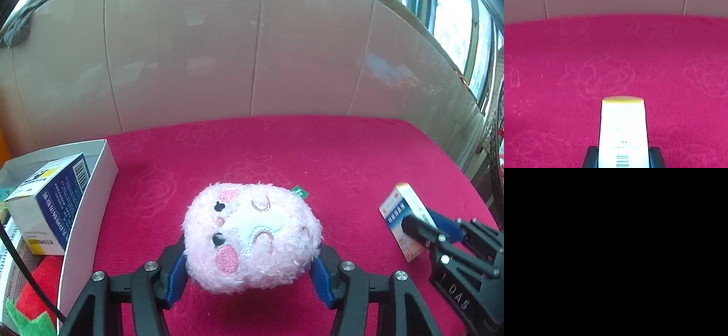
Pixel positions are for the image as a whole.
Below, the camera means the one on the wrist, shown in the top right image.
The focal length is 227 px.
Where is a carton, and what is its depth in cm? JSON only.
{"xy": [623, 151], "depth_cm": 10.6}
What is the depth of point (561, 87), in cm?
19.4
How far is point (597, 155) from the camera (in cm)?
10.6
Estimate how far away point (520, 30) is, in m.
0.28
